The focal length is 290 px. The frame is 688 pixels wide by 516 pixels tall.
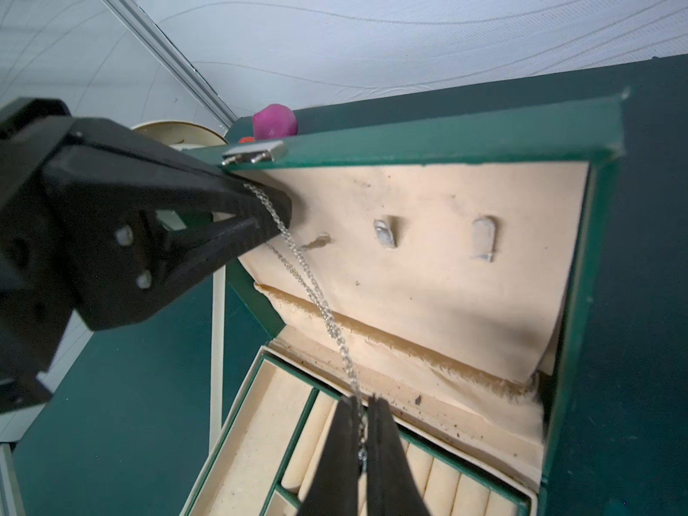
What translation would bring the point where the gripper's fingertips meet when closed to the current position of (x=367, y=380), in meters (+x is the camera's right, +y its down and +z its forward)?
(0.013, 0.037, 0.122)

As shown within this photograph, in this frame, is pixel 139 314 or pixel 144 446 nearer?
pixel 139 314

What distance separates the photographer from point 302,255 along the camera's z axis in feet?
0.581

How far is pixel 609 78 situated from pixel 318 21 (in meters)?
0.388

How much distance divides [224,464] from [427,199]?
26.9 cm

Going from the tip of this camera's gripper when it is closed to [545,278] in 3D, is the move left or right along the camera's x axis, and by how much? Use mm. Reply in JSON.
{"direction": "right", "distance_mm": 63}

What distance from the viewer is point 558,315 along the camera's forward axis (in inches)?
4.03

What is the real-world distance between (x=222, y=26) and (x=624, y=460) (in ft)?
2.403

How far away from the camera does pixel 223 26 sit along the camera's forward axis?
0.522 m

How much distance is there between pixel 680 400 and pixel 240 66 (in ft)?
2.421

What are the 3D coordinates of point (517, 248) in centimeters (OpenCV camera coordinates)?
(5.8, -0.3, 9.4)

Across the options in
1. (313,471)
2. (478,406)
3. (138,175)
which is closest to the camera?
(138,175)

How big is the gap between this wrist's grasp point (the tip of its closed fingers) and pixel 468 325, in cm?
7.0

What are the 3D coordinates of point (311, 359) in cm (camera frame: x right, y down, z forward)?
(-2.6, 7.9, 24.7)

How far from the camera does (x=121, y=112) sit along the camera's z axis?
1.961ft

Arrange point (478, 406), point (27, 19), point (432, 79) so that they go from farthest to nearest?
point (27, 19) > point (432, 79) > point (478, 406)

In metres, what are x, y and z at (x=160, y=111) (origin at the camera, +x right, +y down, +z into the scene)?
(-0.400, -0.300, 0.646)

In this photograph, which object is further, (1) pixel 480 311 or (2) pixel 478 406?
(2) pixel 478 406

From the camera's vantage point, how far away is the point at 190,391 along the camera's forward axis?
379mm

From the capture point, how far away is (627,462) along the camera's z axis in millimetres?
177

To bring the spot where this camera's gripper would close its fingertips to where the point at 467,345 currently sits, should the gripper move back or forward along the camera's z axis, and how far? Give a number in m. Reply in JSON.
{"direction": "forward", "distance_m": 0.050}

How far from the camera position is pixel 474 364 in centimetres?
15.3

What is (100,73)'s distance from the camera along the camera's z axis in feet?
1.851

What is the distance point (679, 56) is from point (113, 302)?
506 mm

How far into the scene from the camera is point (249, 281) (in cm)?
25.0

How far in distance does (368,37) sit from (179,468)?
572 millimetres

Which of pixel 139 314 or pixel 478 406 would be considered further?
pixel 478 406
